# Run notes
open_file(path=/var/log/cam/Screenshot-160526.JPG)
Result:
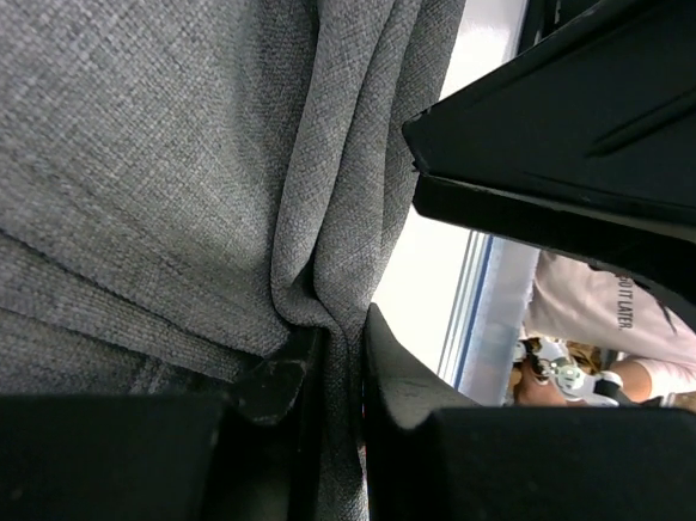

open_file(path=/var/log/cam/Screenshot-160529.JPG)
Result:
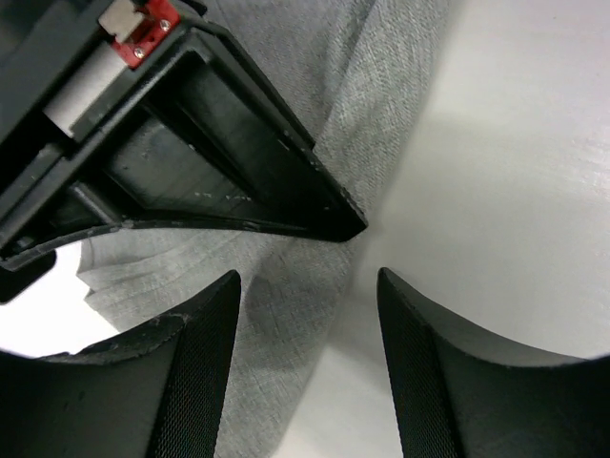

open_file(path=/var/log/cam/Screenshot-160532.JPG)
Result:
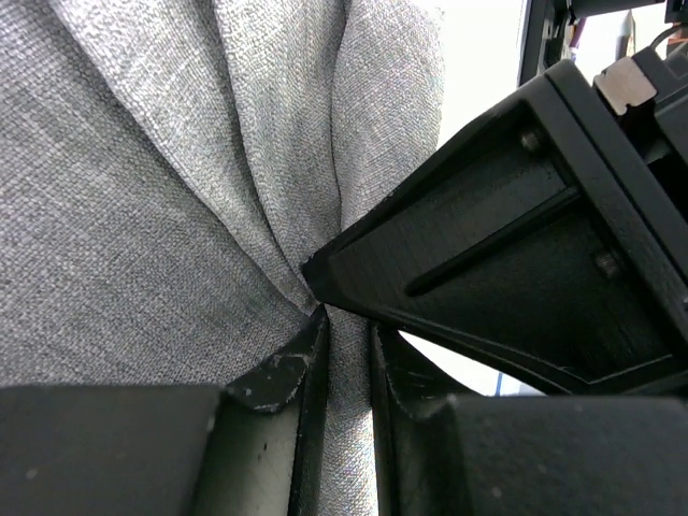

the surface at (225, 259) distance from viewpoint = 5 in.
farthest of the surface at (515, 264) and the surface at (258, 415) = The surface at (515, 264).
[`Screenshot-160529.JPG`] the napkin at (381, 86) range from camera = 5 in.
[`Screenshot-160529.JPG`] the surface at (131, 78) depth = 4 in.
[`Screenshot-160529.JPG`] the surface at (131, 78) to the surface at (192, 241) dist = 5 in.
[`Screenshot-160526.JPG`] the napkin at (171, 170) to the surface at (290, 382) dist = 2 in.
